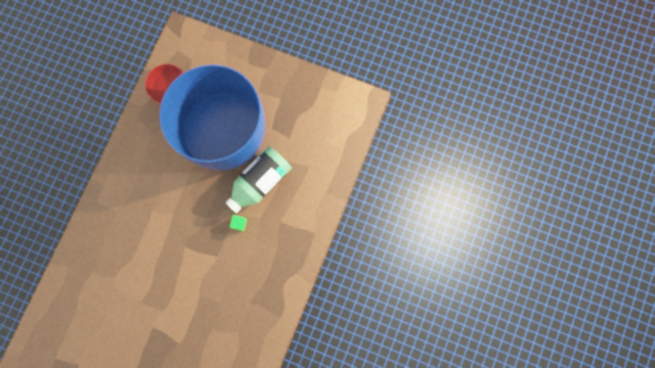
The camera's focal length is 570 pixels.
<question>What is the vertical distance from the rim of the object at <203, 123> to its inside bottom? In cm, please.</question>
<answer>~12.1 cm</answer>
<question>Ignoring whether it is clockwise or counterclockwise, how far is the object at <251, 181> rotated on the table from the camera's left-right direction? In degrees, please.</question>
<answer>~47 deg</answer>
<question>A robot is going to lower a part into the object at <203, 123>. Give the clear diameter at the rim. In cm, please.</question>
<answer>~18.8 cm</answer>
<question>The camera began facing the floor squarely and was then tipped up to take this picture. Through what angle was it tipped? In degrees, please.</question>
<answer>~11 deg</answer>
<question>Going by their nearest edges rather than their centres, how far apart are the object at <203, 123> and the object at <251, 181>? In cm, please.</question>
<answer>~1.1 cm</answer>
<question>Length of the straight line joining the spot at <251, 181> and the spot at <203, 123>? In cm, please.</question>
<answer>~19.0 cm</answer>
